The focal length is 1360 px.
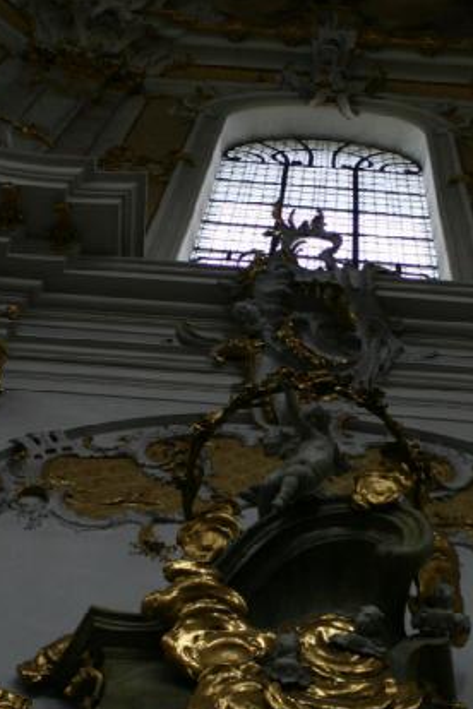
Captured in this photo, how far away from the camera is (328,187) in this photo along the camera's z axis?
14435 mm

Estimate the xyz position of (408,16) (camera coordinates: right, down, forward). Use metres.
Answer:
(2.27, -4.44, 18.32)

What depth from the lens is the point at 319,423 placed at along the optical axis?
718cm

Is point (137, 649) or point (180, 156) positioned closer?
point (137, 649)

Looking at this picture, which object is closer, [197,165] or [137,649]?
[137,649]

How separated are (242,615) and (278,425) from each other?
210 centimetres

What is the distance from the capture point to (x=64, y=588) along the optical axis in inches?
281

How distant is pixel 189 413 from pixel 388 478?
3.01 metres

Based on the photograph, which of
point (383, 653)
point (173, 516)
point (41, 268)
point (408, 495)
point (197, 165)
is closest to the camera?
point (383, 653)

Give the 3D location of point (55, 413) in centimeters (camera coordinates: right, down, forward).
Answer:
(-118, 39, 894)

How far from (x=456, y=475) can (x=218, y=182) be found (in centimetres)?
660

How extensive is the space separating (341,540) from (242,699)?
1108 mm

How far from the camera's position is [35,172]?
1110cm

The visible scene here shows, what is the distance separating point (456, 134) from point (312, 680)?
35.5ft

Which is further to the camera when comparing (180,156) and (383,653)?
(180,156)

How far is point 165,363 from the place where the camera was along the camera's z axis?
9.78 m

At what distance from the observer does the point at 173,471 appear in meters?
8.33

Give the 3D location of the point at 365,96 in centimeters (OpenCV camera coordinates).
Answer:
(152, -302, 1627)

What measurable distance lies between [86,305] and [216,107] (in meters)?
5.51

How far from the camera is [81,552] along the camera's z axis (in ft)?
24.6

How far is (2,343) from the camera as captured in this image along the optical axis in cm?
943

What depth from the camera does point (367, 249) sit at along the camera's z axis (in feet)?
42.2

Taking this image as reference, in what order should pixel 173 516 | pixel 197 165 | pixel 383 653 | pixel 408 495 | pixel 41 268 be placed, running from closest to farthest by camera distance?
pixel 383 653 → pixel 408 495 → pixel 173 516 → pixel 41 268 → pixel 197 165
